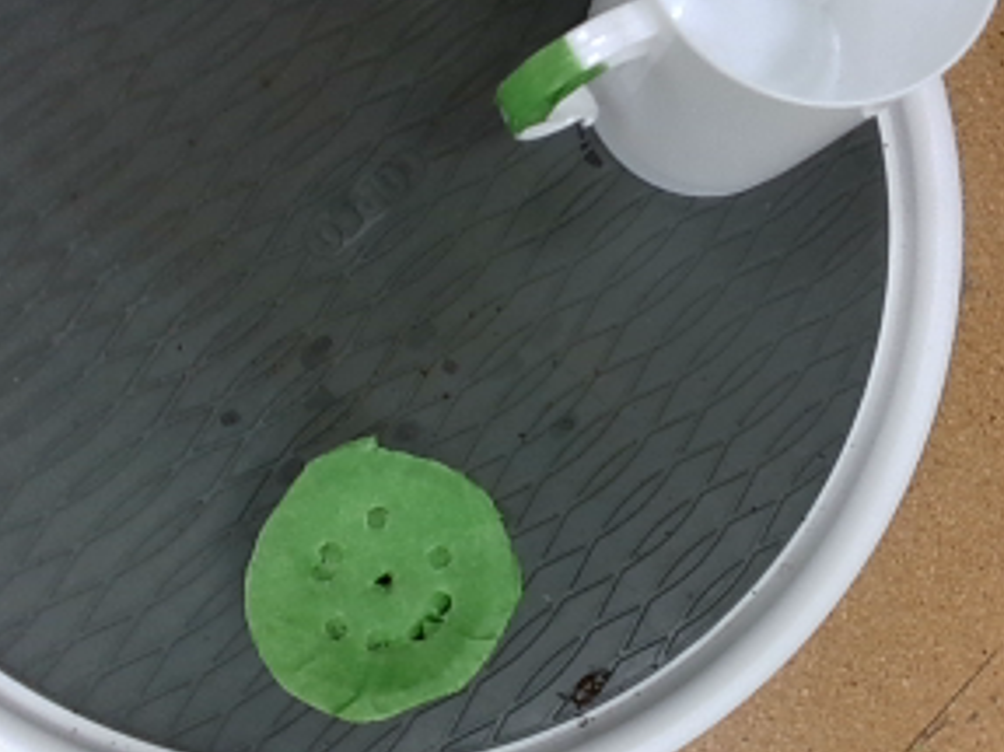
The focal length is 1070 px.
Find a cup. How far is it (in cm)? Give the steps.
Location: (715, 82)
Edges: (502, 85), (918, 85)
Size in pixels = 918 - 502 = 416 px
Physical size ≈ 7.7 cm
Depth = focal length * physical size / size in pixels = 1070 * 7.7 / 416 = 19.8 cm
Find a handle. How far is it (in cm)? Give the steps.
Location: (543, 99)
Edges: (507, 125), (659, 24)
Size in pixels = sqrt((659 - 507)^2 + (125 - 24)^2) = 182 px
Physical size ≈ 3.4 cm
Depth = focal length * physical size / size in pixels = 1070 * 3.4 / 182 = 20.0 cm
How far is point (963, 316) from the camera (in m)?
0.479
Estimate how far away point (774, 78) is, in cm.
26.5
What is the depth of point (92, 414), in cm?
24.5
